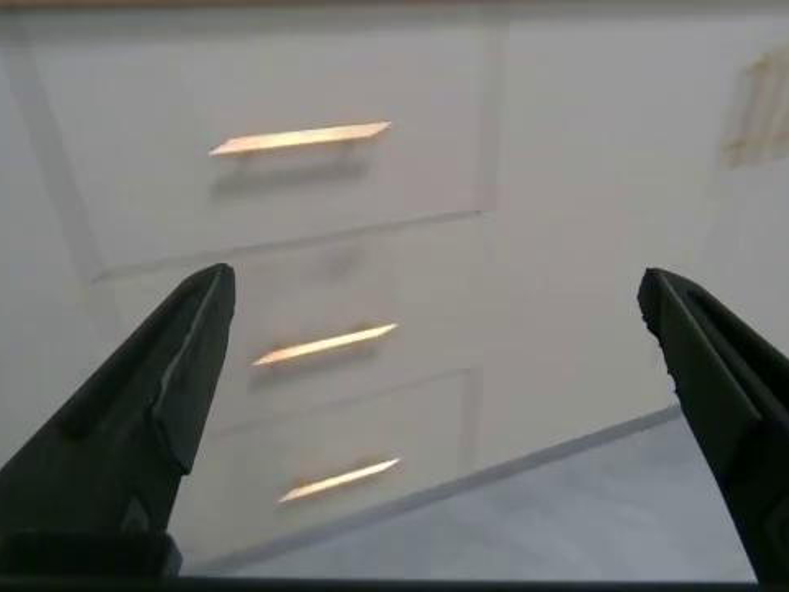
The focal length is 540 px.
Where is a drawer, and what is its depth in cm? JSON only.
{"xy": [168, 81], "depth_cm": 42.8}
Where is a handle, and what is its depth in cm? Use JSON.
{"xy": [245, 145], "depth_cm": 47.3}
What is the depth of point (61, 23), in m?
0.383
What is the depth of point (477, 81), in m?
0.530
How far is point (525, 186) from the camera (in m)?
0.621
